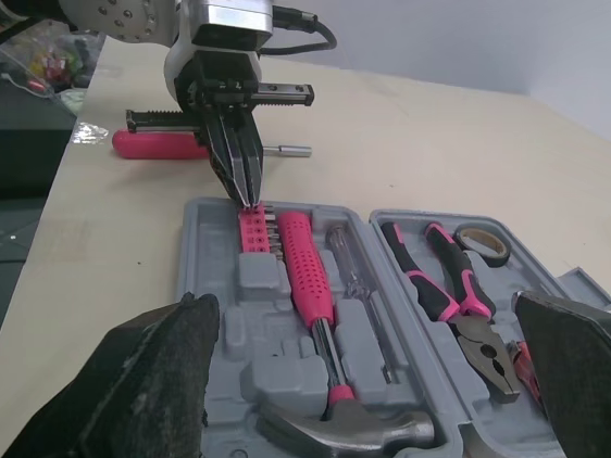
How far is the pink bit holder from where the picture was taken? I need it in millimetres. Answer: 266 mm
How broad is the pink bit holder? I need it in millimetres. Answer: 17 mm
